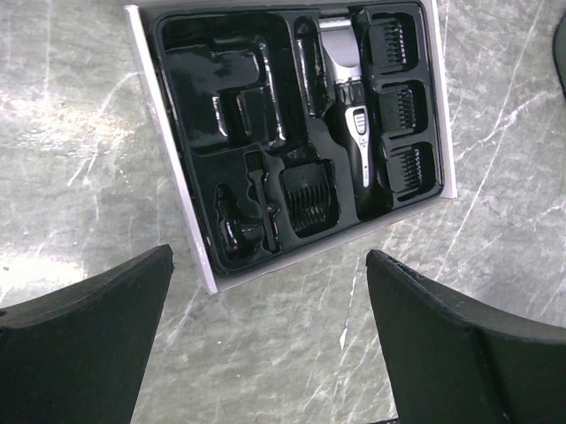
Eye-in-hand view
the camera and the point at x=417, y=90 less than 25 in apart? yes
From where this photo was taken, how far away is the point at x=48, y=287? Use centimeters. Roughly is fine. 27
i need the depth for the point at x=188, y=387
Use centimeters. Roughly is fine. 33
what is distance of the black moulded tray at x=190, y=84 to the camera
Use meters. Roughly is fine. 0.28
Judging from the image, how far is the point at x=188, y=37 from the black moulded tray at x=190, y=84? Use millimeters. 35
